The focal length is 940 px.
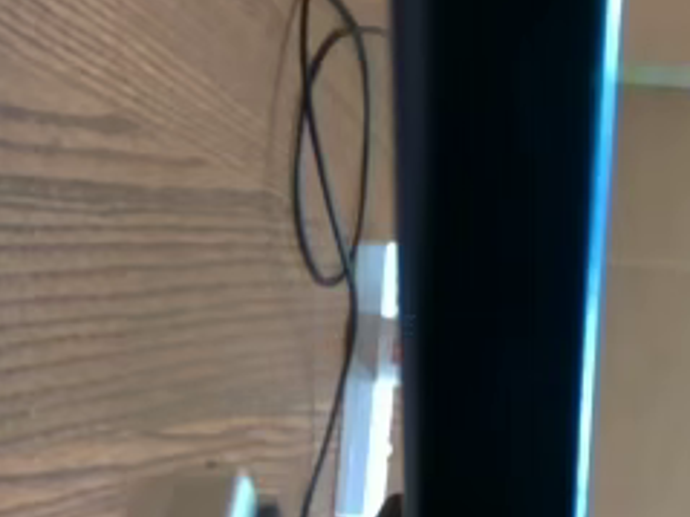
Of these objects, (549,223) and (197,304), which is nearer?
(549,223)

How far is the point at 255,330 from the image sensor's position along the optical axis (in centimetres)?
51.7

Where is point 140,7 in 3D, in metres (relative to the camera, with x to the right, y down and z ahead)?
(-0.076, -0.096, 0.369)

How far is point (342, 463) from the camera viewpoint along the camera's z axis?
697mm

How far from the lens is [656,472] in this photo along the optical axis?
1022 mm

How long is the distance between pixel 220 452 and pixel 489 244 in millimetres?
445

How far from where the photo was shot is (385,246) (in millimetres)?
707

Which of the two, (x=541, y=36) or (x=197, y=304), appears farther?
(x=197, y=304)

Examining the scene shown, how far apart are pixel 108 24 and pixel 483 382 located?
1.054 ft

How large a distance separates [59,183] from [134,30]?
0.072 m

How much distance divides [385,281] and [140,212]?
337 mm

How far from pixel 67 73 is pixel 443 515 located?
295mm

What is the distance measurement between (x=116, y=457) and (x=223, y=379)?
101 mm

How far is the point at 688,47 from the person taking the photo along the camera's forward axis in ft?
3.130

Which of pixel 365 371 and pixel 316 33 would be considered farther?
pixel 365 371

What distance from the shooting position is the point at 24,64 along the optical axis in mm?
304

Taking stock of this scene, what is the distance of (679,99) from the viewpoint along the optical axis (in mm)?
1046

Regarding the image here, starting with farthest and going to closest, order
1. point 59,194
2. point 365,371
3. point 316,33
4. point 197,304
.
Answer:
point 365,371
point 316,33
point 197,304
point 59,194

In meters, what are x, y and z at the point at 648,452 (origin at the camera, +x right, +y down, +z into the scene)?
(0.341, 0.218, 1.026)

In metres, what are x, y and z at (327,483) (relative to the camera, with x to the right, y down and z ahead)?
(-0.009, 0.156, 0.670)

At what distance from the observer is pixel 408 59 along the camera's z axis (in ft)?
0.160

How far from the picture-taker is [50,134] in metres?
0.321

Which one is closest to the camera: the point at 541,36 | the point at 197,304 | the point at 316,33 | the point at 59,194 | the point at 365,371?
the point at 541,36
